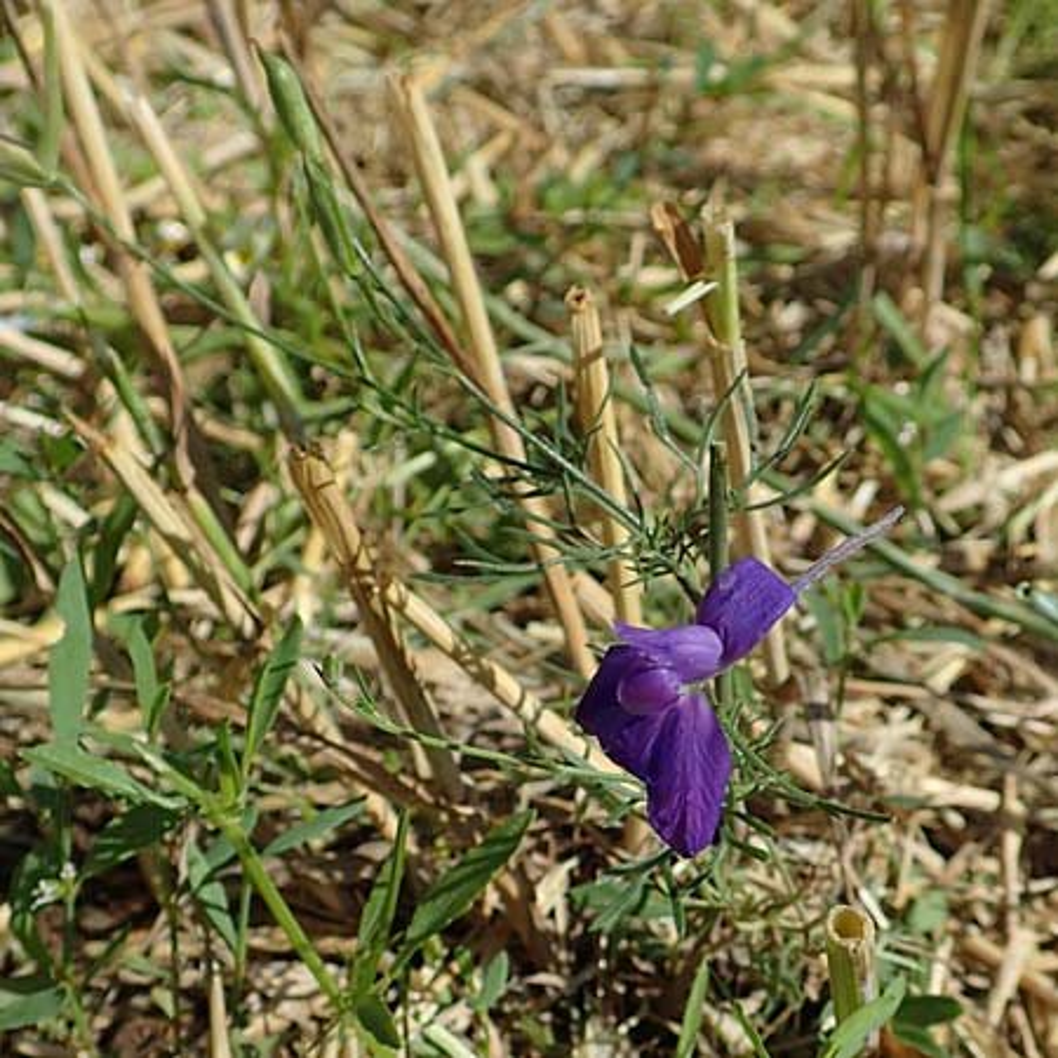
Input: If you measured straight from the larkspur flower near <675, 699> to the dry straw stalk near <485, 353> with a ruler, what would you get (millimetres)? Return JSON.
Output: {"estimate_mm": 67}
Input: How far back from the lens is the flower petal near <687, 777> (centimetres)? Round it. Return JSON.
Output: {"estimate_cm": 21}
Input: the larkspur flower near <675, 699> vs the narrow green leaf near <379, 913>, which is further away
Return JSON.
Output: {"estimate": "narrow green leaf"}
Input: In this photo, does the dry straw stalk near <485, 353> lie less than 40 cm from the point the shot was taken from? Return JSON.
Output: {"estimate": true}
